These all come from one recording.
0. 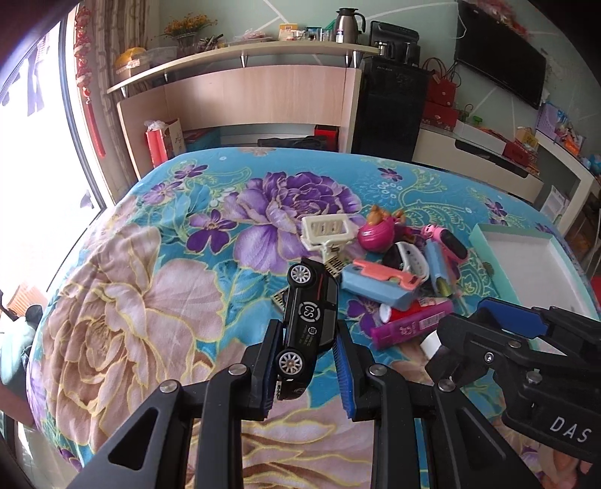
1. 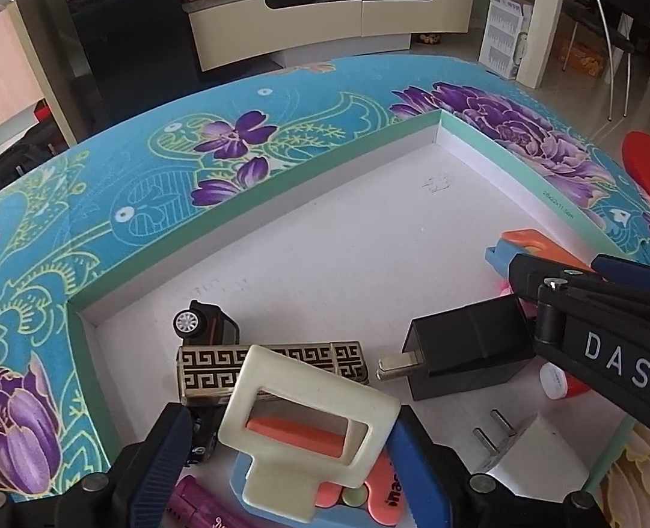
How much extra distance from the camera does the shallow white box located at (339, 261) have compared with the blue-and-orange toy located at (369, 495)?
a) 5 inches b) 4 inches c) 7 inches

b

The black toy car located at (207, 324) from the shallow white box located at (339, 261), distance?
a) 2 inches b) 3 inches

b

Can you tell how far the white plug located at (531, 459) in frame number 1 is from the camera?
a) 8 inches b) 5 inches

b

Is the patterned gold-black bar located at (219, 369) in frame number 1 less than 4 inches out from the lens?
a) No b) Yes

a

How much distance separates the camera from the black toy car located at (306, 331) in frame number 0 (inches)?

4 inches

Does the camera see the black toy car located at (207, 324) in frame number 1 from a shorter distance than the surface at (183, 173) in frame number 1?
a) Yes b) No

a

